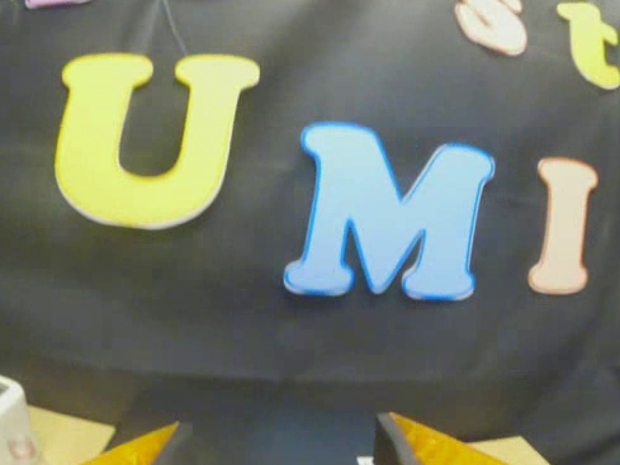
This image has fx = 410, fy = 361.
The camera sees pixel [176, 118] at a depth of 0.54 metres.
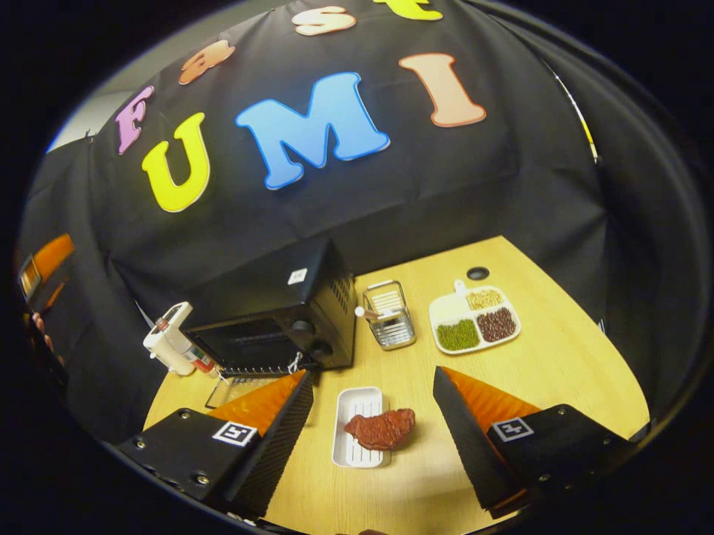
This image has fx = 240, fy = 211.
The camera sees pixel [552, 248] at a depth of 0.52 metres.
